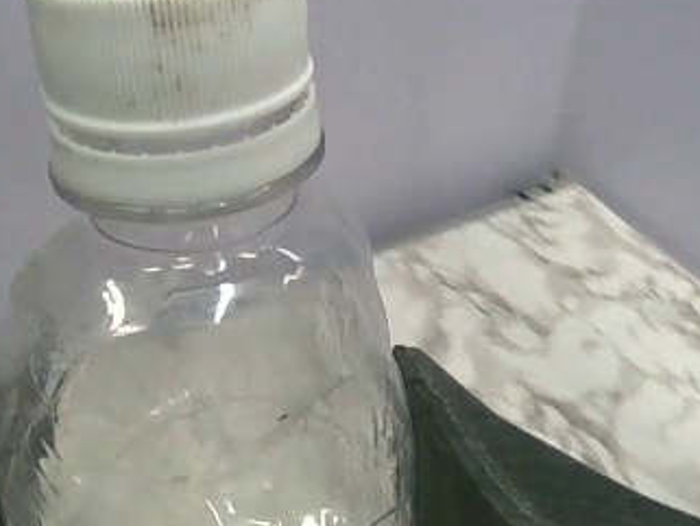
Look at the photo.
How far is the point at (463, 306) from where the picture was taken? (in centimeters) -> 83.3
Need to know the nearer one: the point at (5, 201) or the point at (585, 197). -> point at (5, 201)
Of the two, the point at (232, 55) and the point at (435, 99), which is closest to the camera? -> point at (232, 55)
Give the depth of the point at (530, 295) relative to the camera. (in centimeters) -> 84.6
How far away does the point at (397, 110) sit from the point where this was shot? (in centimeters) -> 83.5
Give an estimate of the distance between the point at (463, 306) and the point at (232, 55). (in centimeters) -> 76.5
